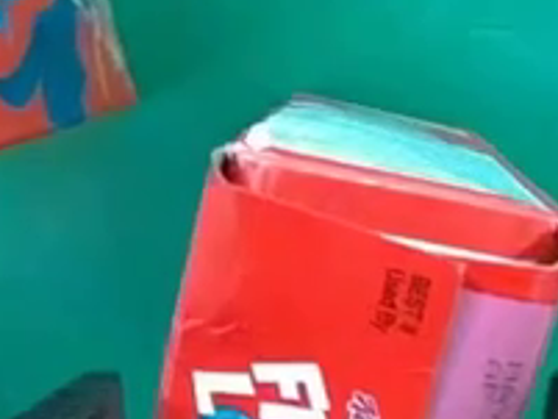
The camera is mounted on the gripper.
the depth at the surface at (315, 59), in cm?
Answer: 21.7
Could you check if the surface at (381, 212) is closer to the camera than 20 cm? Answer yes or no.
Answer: yes
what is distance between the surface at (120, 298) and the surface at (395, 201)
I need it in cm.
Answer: 14.8
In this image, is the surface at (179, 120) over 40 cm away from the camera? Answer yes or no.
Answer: no
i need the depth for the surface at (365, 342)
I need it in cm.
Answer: 9.9
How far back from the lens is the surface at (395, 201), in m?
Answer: 0.097
